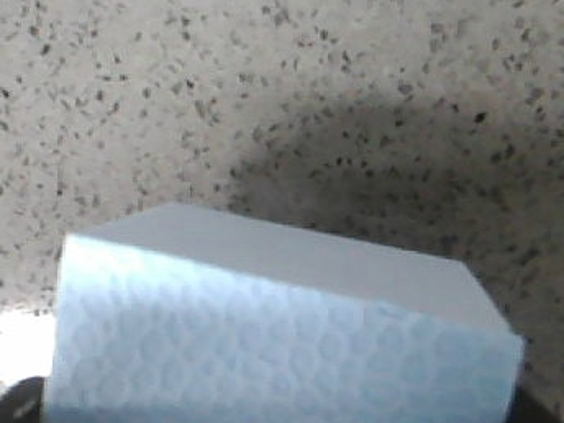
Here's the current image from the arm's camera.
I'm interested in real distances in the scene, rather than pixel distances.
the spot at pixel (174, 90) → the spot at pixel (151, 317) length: 4in
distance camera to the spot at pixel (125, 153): 7in
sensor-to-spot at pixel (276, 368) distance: 4in
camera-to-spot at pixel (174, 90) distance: 7in
